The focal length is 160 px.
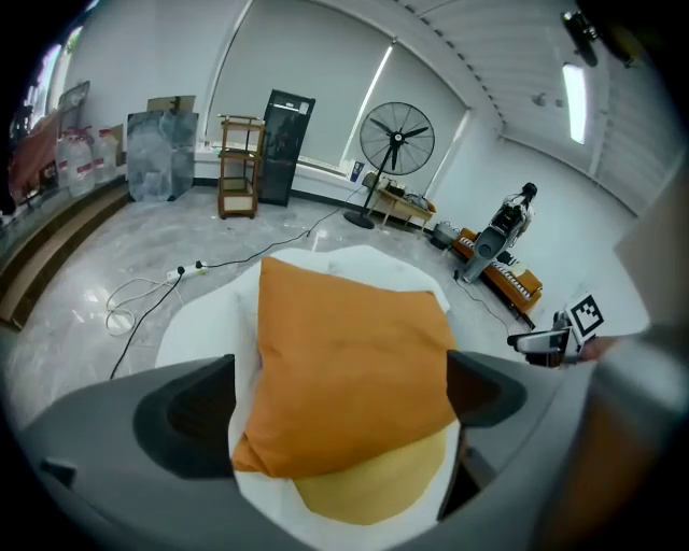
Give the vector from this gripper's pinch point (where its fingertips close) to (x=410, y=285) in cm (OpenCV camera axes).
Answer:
(21.4, -2.9, 41.0)

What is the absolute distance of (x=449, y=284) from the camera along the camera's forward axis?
1.575 metres

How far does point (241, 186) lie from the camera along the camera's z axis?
138.0 cm

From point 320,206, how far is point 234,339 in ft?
6.560

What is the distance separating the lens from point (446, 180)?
236.1 cm

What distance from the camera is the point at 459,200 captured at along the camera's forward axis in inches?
107.60

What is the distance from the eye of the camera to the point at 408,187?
2.459 m

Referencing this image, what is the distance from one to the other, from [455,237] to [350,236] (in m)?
1.978

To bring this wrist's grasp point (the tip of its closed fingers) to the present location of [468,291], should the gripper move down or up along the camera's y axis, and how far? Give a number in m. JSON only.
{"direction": "down", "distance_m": 0.098}

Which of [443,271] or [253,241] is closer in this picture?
[253,241]

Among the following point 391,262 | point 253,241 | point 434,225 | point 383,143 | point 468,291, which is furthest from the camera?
point 434,225

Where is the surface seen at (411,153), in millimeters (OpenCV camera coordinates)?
(702, -1306, 1370)

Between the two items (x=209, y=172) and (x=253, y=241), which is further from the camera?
(x=209, y=172)

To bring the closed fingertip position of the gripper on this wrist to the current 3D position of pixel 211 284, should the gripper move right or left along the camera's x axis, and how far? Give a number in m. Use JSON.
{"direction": "left", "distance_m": 0.599}

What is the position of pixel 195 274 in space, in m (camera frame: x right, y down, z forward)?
(-0.684, -0.017, 0.592)

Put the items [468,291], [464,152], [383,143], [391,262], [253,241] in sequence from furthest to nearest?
1. [464,152]
2. [468,291]
3. [383,143]
4. [253,241]
5. [391,262]

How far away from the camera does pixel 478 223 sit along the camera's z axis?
2.852 meters

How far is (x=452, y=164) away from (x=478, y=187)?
0.969 metres

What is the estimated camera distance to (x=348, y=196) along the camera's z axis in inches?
83.54

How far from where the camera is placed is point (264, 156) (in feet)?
3.750

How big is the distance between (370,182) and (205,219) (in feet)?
6.517

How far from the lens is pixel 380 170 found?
1570 mm

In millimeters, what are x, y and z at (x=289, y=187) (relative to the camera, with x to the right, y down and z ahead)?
(-538, -887, 1416)

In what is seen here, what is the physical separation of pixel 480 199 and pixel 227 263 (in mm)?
4291

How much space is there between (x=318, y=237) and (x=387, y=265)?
0.894 m

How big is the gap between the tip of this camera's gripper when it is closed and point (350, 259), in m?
0.386
